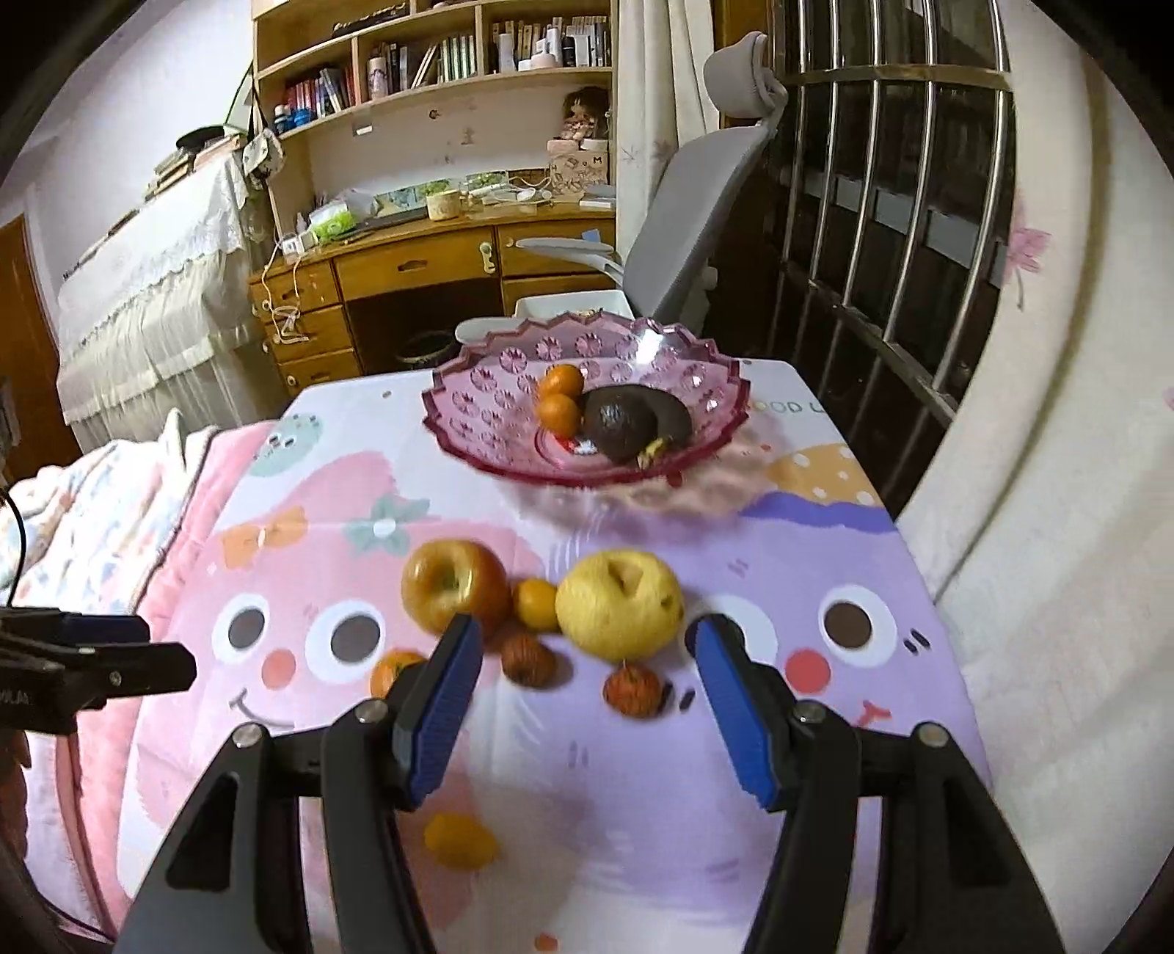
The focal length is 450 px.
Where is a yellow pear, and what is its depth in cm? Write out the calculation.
Location: (620, 602)
Edges: (555, 609), (684, 603)
Size in pixels = √((684 - 555)² + (609 - 603)²) = 129 px
Physical size ≈ 7.0 cm
Distance = focal length × physical size / size in pixels = 450 × 7.0 / 129 = 24.4 cm
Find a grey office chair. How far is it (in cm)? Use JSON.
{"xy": [697, 221], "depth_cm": 51.7}
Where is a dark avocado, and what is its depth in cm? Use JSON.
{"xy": [623, 425], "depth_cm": 35.2}
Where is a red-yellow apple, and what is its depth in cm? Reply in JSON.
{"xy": [452, 583], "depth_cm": 24.9}
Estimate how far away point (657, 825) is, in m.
0.192
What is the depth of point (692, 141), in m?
0.676
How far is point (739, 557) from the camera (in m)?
0.314
